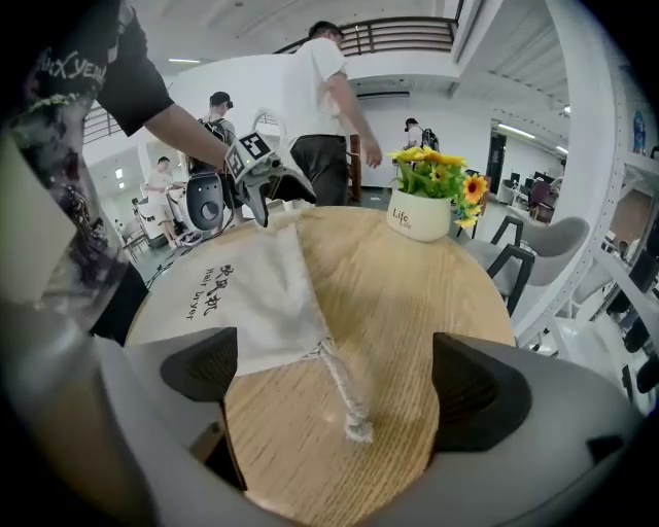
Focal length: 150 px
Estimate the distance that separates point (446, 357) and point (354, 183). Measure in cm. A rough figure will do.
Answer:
325 cm
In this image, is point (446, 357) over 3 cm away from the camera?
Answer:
yes
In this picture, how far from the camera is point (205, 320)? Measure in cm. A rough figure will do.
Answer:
14 cm
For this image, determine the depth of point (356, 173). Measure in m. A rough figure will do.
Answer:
2.79 m
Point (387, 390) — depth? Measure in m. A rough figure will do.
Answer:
0.09 m
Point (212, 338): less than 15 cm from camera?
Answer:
yes
